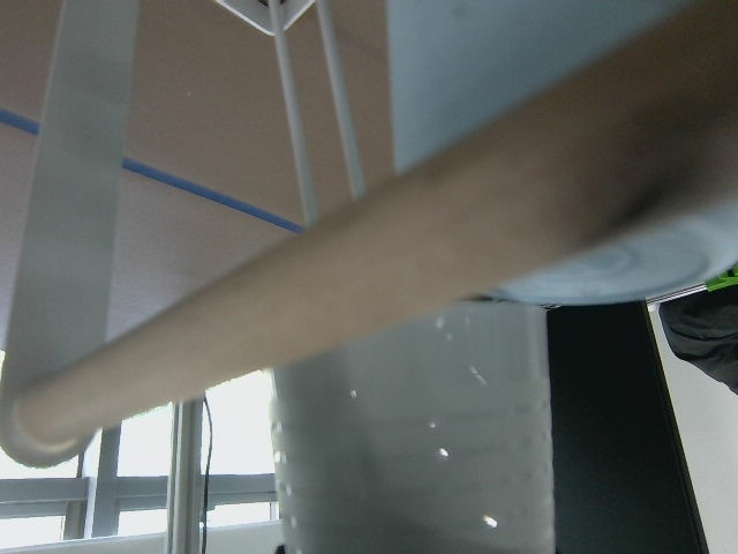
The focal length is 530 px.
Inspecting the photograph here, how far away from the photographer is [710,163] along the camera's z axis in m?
0.056

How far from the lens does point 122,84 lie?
15.1 cm

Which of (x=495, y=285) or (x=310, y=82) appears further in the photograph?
(x=310, y=82)

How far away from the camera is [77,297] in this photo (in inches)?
4.75

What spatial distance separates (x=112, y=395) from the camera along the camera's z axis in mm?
80

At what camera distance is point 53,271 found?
0.389 ft

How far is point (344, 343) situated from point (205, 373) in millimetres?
19

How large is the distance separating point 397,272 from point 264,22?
19.3 centimetres

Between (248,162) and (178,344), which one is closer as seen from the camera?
(178,344)

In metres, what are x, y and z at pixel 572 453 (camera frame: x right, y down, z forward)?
(0.175, 0.154, 0.463)

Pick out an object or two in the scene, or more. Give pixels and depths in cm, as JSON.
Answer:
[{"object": "wooden rod", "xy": [346, 278], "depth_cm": 5.8}]

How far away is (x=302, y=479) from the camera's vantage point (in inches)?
3.11

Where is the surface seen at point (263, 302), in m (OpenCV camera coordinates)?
(-0.012, 0.003, 0.058)

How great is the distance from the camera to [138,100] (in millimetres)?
259

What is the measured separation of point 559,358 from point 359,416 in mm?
464

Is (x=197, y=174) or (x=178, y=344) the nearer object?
(x=178, y=344)

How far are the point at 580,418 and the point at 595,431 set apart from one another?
0.017 metres

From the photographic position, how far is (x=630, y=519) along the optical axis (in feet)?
1.353
